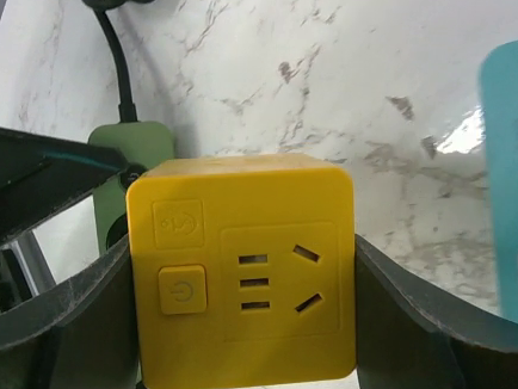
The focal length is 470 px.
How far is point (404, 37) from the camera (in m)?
0.188
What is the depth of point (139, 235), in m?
0.118
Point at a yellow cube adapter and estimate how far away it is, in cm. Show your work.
Position in the image: (241, 242)
Edges: (134, 278), (352, 267)
Size in the image = sqrt((352 - 134)^2 + (278 - 267)^2) = 218 px
Real size ≈ 5.6 cm
Depth = focal length * real size / size in the image = 470 * 5.6 / 218 = 12.1 cm
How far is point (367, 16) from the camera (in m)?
0.198
